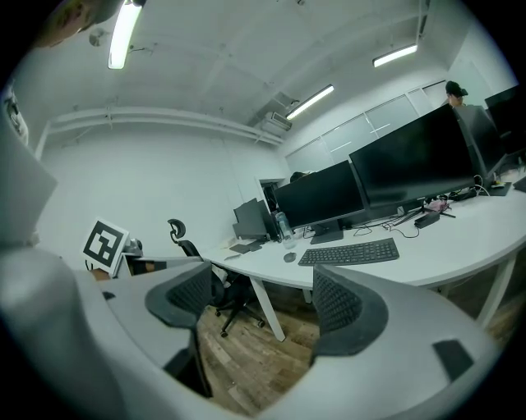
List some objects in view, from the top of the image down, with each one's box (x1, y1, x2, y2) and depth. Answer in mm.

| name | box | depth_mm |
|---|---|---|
| black computer monitor | [275, 162, 364, 244] | 754 |
| black computer monitor | [233, 199, 267, 239] | 1212 |
| clear plastic bottle | [276, 212, 296, 249] | 816 |
| black office chair | [168, 219, 265, 338] | 960 |
| black keyboard | [298, 238, 399, 266] | 589 |
| black computer mouse | [284, 253, 297, 262] | 635 |

